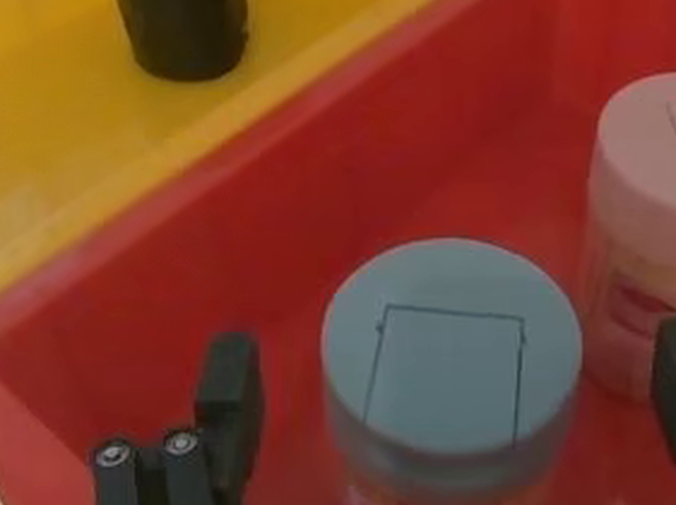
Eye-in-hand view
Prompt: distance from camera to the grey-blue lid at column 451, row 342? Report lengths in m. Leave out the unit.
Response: 0.155

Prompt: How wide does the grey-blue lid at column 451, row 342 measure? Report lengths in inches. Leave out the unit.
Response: 1.6

